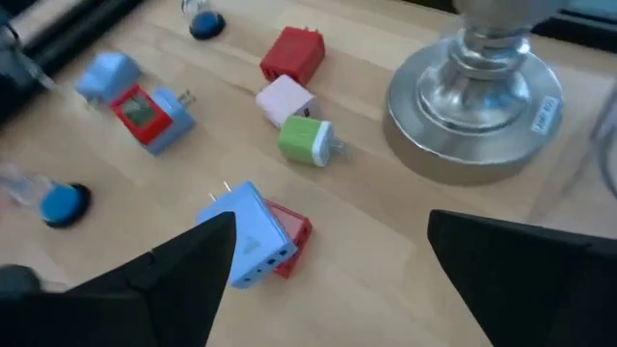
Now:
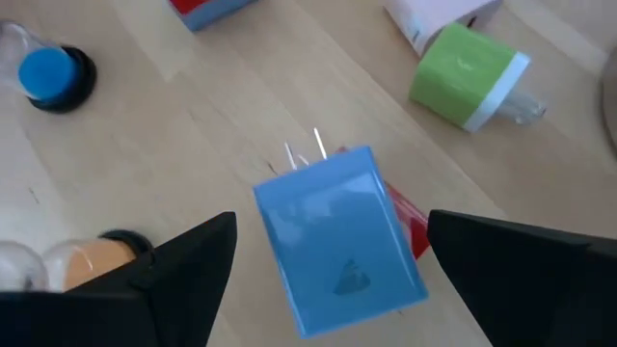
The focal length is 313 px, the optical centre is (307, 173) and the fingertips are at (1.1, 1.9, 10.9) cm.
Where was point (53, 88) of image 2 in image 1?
[63, 210]
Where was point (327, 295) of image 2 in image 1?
[241, 255]
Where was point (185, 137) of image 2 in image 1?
[156, 217]
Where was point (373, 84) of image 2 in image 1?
[265, 157]
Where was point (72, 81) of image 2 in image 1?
[77, 203]
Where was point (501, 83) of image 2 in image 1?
[318, 136]
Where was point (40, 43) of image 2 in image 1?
[57, 185]
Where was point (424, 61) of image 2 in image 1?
[280, 136]
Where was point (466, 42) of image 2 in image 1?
[298, 122]
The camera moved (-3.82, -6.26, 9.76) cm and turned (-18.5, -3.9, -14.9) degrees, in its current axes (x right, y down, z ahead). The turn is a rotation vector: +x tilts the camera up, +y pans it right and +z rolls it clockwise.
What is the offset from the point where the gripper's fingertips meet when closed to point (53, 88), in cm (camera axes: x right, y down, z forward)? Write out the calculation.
Same point in image 1: (63, 210)
Lens distortion: small
With the camera's turn undone = (63, 210) rotated by (18.5, 3.9, 14.9) degrees = (97, 48)
Parallax in x = 97 - 53 = 44 px
Pixels from centre = 97 - 307 = -210 px
Depth = (focal length × move right - pixels from centre × move ahead) / parallax = (313 × (-3.82) - (-210) × 9.76) / 44 = (-1195.66 - (-2049.6)) / 44 = 853.94 / 44 = 19.4 cm
Right of the camera ≈ -16.0 cm
Down from the camera ≈ -5.3 cm
Offset = (right, down, depth) - fingertips = (-16.0, -5.3, 19.4) - (1.1, 1.9, 10.9) = (-17.1, -7.2, 8.5) cm
Would the fingertips close on that exact spot? no
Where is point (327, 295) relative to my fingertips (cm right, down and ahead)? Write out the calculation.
Same point in image 1: (241, 255)
Lens distortion: small
With the camera's turn undone = (241, 255) rotated by (18.5, 3.9, 14.9) degrees = (259, 137)
Parallax in y = 137 - 295 = -158 px
Pixels from centre = 137 - 173 = -36 px
Depth = (focal length × move down - pixels from centre × move ahead) / parallax = (313 × (-6.26) - (-36) × 9.76) / (-158) = (-1959.38 - (-351.36)) / (-158) = -1608.02 / (-158) = 10.2 cm
Right of the camera = (x - centre x) × depth / focal length = (327 - 307) × 10.2 / 313 = 0.7 cm
Down from the camera = (y - centre y) × depth / focal length = (295 - 173) × 10.2 / 313 = 4.0 cm
Offset = (right, down, depth) - fingertips = (0.7, 4.0, 10.2) - (1.1, 1.9, 10.9) = (-0.4, 2.1, -0.7) cm
Would the fingertips close on that exact spot? maybe
